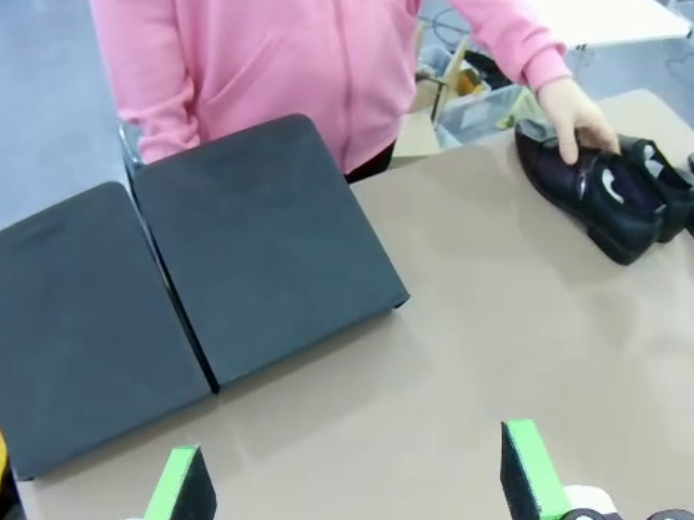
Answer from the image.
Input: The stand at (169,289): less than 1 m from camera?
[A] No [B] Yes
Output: [B] Yes
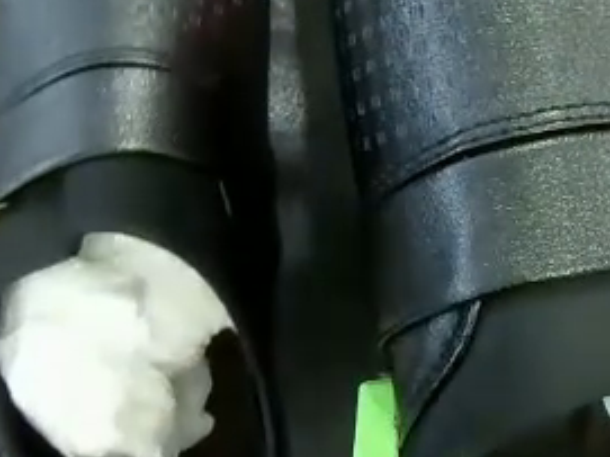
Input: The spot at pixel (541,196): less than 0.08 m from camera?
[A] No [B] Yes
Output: [A] No
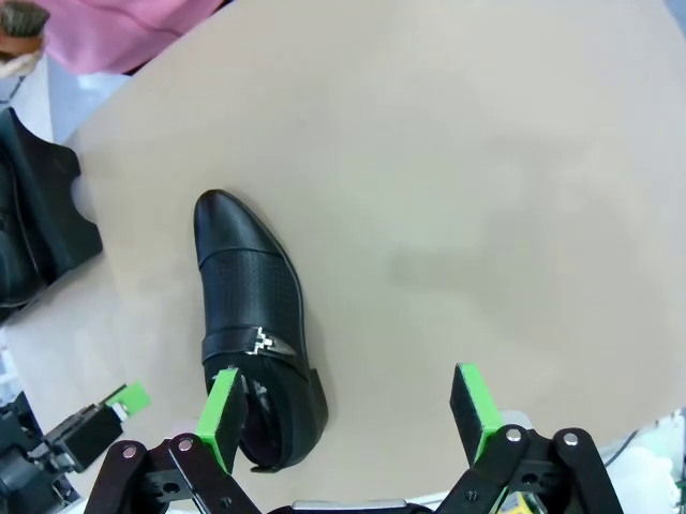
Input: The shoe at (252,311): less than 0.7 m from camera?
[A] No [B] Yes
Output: [B] Yes
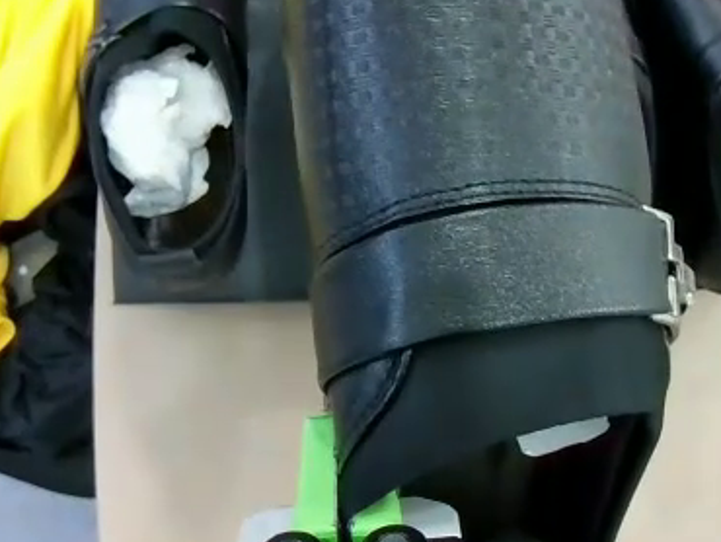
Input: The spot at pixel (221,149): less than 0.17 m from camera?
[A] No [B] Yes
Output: [A] No
